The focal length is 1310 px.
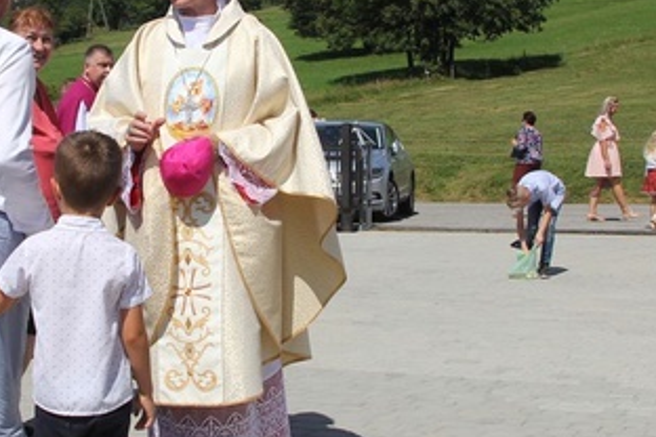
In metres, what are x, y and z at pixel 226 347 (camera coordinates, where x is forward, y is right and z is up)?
(5.46, -0.43, -0.54)

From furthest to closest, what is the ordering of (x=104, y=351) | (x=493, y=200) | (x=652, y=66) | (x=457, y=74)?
(x=457, y=74) → (x=652, y=66) → (x=493, y=200) → (x=104, y=351)

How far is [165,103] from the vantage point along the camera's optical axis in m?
5.71

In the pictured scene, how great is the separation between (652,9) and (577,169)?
40820mm

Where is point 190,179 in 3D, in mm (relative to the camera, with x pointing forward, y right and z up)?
(5358, -567, 160)

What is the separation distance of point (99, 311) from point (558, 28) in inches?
2606

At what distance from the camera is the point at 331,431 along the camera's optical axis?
6965mm

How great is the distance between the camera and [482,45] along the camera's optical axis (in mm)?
69444

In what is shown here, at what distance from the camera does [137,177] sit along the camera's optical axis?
5611 mm

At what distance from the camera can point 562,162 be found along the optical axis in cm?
3000

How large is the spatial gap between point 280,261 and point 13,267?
1822mm

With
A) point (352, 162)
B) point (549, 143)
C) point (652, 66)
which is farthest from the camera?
point (652, 66)

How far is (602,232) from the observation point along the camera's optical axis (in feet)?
66.6

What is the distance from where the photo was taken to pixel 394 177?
23252 mm

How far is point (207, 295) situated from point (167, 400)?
469 millimetres

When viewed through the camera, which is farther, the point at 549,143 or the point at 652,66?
the point at 652,66

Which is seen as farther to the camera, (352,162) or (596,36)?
(596,36)

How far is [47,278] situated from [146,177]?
1520 millimetres

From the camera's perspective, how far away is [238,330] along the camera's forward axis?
18.0 ft

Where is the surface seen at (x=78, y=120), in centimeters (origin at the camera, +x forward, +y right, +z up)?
(655, -126, 49)

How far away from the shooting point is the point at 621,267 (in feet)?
50.6

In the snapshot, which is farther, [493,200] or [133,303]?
[493,200]

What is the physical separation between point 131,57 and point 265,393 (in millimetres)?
1610
